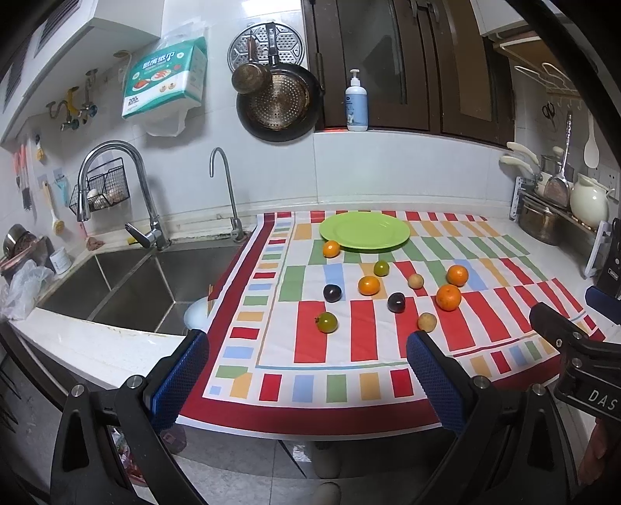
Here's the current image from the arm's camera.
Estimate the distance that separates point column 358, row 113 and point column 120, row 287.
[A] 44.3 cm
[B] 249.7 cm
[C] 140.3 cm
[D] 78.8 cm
D
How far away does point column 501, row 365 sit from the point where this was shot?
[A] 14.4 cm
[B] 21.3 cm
B
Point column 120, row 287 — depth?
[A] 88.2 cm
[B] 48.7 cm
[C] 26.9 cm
B
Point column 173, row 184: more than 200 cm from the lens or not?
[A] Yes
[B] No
B
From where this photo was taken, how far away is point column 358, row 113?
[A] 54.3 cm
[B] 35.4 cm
A
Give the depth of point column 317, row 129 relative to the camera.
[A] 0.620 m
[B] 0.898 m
A
